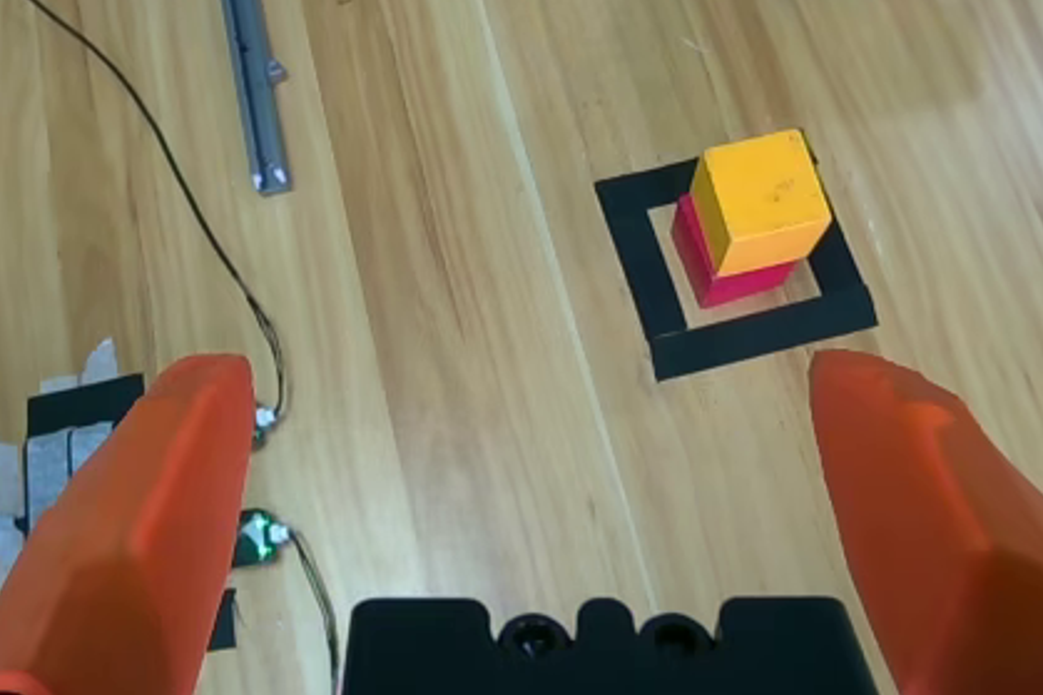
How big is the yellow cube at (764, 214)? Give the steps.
Actual span ≈ 5.3 cm
Opposite edges: (741, 142), (780, 265)
Apparent span = √((780 − 741)² + (265 − 142)²) = 129 px
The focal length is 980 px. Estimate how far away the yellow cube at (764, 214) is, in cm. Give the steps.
Distance from the camera = focal length × actual span / apparent span = 980 × 5.3 / 129 = 40.3 cm
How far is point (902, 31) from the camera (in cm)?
47.8
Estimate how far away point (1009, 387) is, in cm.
42.0
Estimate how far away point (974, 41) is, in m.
0.473
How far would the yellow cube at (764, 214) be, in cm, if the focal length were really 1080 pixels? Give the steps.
Distance from the camera = focal length × actual span / apparent span = 1080 × 5.3 / 129 = 44.4 cm
